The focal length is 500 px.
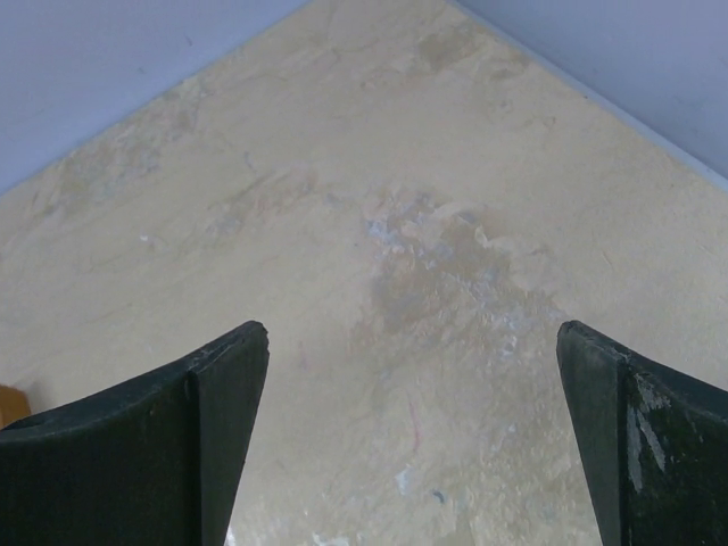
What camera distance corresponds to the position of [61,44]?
0.41m

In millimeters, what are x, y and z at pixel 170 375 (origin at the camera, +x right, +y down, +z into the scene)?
(-39, 21, 103)

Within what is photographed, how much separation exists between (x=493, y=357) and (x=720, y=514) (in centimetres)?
17.1

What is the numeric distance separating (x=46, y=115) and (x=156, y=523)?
0.46 m

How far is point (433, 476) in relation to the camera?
21.9 centimetres

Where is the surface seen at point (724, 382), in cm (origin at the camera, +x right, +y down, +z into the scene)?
(15.6, 4.8, 19.6)

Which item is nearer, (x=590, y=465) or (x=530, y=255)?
(x=590, y=465)

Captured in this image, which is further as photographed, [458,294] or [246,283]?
[246,283]

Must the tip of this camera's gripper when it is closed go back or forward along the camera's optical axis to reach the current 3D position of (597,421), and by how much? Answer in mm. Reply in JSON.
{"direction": "back", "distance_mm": 36}

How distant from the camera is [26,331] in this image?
1.147 feet

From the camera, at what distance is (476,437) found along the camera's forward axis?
0.22 metres

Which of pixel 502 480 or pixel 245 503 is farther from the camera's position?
pixel 245 503

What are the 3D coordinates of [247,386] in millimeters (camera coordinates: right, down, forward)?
(-30, 30, 134)

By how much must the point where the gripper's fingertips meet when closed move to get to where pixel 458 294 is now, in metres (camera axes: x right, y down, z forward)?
(0.036, -0.007, 0.110)

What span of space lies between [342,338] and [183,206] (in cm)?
16.9

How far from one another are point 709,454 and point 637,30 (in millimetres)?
270

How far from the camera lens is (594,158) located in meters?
0.27

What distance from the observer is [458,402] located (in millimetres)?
231

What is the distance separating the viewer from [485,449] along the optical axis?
0.710ft

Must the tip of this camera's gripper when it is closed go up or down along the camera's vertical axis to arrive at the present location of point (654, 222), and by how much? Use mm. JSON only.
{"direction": "up", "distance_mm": 44}

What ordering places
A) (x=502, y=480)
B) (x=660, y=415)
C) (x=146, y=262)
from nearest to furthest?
(x=660, y=415)
(x=502, y=480)
(x=146, y=262)

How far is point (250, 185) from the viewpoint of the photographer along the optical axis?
0.35 meters

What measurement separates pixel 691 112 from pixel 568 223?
9.5 centimetres

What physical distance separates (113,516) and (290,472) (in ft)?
0.57

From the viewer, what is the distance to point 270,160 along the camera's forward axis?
357mm

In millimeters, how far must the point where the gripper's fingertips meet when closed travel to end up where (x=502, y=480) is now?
104

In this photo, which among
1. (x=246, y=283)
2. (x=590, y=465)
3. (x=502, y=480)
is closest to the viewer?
(x=590, y=465)
